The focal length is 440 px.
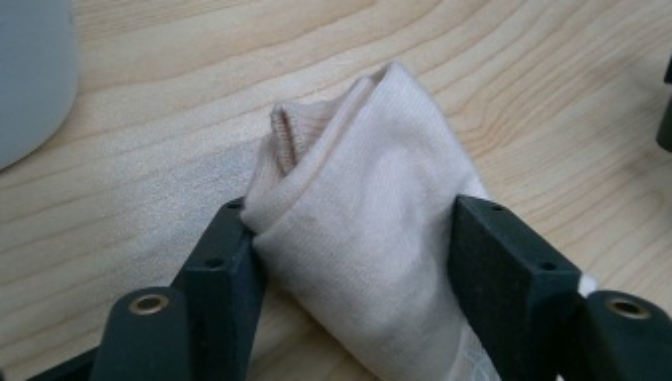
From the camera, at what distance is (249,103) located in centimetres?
12.8

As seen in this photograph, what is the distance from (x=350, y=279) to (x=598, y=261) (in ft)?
0.356

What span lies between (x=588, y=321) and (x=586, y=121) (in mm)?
141

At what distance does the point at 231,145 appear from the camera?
0.120 metres

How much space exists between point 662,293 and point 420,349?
11.6 centimetres

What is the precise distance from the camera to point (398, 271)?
84 mm

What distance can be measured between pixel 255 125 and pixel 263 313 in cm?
5.4

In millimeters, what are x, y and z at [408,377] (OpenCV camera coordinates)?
(14, 37, 85)

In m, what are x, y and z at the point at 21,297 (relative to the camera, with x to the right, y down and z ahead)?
(-0.066, 0.023, 0.087)

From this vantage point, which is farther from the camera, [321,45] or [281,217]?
[321,45]

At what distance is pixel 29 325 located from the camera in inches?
3.35

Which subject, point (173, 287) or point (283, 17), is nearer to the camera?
point (173, 287)

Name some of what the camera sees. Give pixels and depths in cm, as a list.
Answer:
- folded beige sock (364, 175): 8.4 cm

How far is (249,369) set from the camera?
96 mm

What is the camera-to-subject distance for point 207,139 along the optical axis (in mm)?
118

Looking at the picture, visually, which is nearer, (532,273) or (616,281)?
(532,273)

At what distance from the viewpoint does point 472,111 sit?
6.25 inches

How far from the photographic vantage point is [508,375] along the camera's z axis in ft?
0.237
